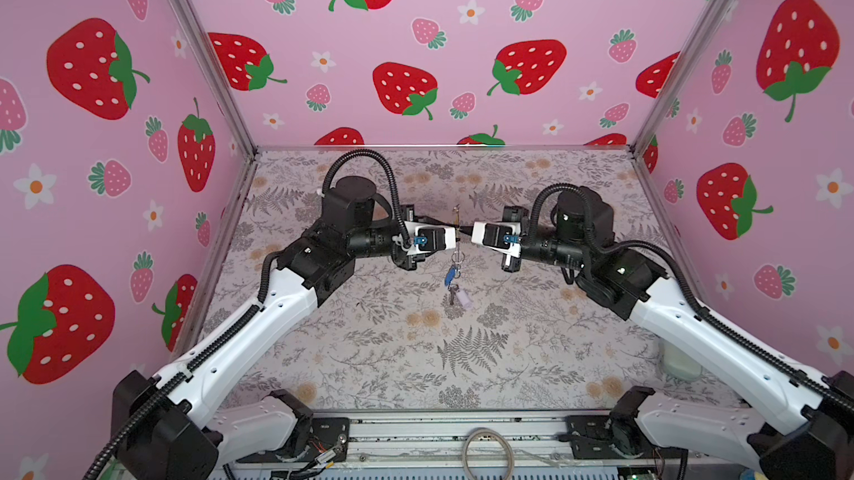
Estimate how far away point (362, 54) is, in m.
1.04
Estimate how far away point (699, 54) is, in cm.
99.8
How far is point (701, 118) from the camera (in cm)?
100.7
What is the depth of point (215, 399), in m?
0.43
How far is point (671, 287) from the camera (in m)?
0.51
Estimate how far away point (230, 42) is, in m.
1.00
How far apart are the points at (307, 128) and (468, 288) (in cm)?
67.0
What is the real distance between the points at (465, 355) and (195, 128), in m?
0.82
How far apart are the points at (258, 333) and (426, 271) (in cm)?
56.0
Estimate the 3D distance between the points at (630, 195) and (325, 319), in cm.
86.4
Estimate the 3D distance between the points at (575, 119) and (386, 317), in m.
0.78
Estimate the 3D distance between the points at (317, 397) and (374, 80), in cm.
77.0
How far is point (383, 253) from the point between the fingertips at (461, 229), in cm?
14.1
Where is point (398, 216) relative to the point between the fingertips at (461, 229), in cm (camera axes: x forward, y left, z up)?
-13.3, 9.6, 3.1
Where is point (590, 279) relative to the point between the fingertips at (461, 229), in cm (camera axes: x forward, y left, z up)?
-13.9, -15.9, -5.3
